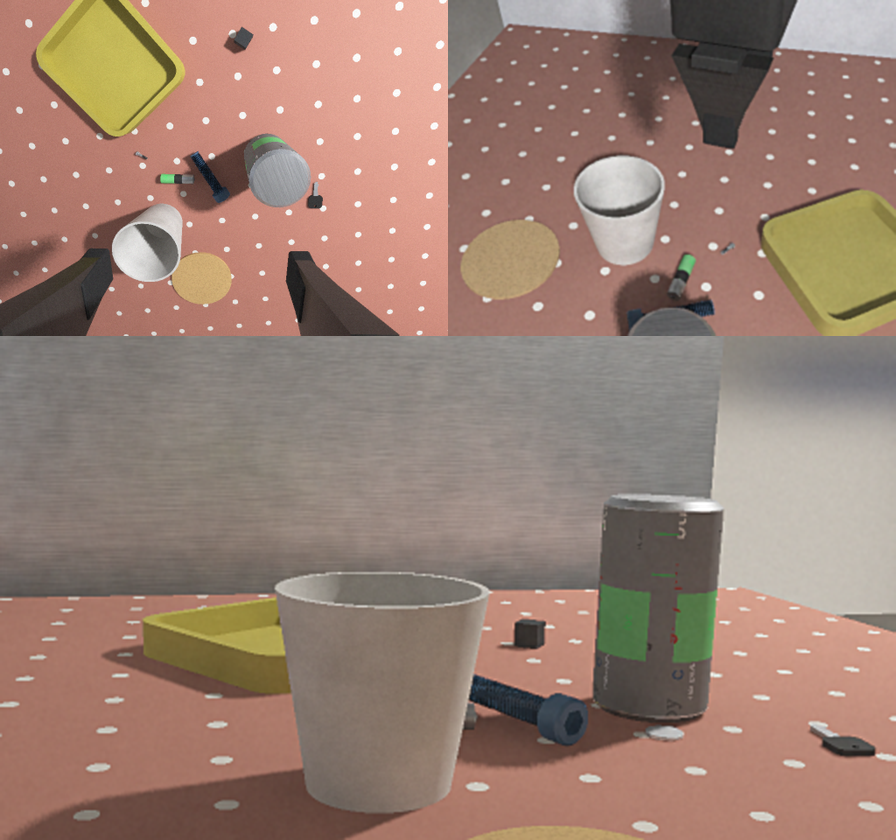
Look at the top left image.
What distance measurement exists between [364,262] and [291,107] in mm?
292

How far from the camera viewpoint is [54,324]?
7.4 cm

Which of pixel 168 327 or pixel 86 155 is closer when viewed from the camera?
pixel 86 155

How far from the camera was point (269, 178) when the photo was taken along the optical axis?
0.898ft

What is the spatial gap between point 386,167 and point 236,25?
300mm

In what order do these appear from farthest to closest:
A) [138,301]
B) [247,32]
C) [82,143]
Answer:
[138,301] > [82,143] > [247,32]

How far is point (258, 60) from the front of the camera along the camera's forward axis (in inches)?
14.02

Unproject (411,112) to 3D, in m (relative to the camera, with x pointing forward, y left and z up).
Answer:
(0.369, -0.268, 0.079)

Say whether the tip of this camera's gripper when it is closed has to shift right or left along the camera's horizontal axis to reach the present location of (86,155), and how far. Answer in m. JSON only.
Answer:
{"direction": "left", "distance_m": 0.202}

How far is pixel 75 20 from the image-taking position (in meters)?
0.340

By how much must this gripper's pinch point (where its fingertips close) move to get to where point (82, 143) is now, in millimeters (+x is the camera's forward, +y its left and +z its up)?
(286, 205, 78)

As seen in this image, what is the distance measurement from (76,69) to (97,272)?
1.173ft

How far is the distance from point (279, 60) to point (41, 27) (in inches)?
12.89

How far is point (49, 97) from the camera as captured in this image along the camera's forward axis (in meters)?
0.377

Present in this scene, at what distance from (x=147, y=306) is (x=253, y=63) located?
453 millimetres

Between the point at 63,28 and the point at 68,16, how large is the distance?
1.8 cm

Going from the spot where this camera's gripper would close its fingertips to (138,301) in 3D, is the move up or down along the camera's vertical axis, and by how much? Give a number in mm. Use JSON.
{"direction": "down", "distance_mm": 202}

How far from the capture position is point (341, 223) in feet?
1.375

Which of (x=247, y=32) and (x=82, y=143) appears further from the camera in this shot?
(x=82, y=143)

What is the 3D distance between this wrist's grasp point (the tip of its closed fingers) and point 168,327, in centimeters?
46.8

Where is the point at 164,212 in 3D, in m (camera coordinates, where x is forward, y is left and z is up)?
(0.380, 0.087, -0.065)

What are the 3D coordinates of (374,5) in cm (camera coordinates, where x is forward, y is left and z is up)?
(33.5, -19.5, 21.0)

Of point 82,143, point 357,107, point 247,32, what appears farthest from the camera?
point 82,143

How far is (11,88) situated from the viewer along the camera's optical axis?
1.231 feet

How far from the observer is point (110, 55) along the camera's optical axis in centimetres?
35.7

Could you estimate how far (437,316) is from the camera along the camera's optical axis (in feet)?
1.519

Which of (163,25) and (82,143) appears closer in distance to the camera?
(163,25)
